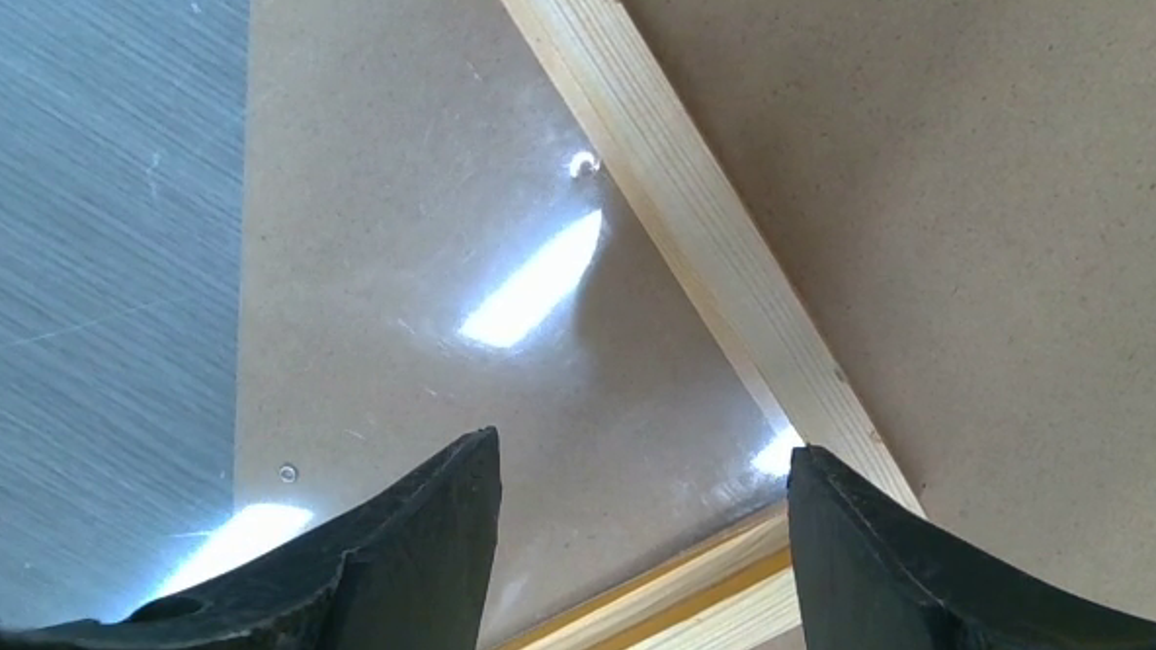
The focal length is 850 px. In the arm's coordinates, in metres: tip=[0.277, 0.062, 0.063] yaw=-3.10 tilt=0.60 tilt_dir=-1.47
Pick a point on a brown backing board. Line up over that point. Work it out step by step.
Brown backing board: pixel (1090, 182)
Where the gripper would land: (649, 369)
Offset right in the image ≈ 0.096 m
Offset up in the image ≈ 0.044 m
Image right, in the arm's axes = (cos(yaw), sin(yaw)) = (cos(-3.10), sin(-3.10)) = (-0.999, -0.042)
Image up, in the arm's axes = (-sin(yaw), cos(yaw)) = (0.042, -0.999)
Move = offset right × image right + offset up × image up = 0.096 × (-0.999, -0.042) + 0.044 × (0.042, -0.999) = (-0.094, -0.048) m
Target = tip + move = (0.277, 0.062) + (-0.094, -0.048) = (0.183, 0.014) m
Length of the move = √((-0.094)² + (-0.048)²) = 0.106 m
Already lined up (within 0.02 m)? 0.106 ≥ 0.02, so no
